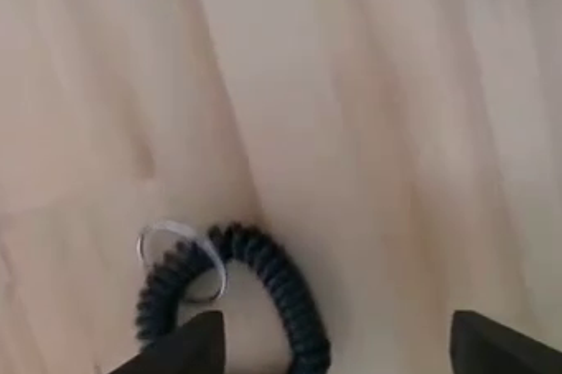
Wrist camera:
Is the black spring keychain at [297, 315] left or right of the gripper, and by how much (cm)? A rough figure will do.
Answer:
Left 1 cm
